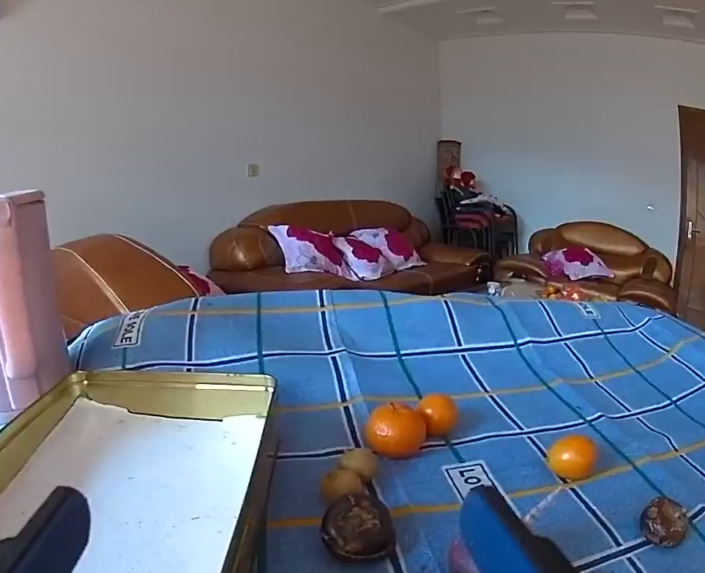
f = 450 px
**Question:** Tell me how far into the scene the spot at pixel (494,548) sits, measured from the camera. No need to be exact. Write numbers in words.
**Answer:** three inches

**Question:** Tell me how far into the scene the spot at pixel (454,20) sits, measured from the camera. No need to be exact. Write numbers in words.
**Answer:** one hundred fifty-four inches

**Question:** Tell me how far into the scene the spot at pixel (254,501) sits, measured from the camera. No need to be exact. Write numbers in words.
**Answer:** nine inches

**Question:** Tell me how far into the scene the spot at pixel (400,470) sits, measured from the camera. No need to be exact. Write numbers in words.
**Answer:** twelve inches

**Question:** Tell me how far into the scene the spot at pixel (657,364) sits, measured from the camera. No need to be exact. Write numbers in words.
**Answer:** nineteen inches

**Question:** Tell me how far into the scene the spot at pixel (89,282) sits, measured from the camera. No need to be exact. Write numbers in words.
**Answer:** forty-nine inches

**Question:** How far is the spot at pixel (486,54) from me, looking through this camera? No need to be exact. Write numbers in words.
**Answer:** one hundred sixty-seven inches

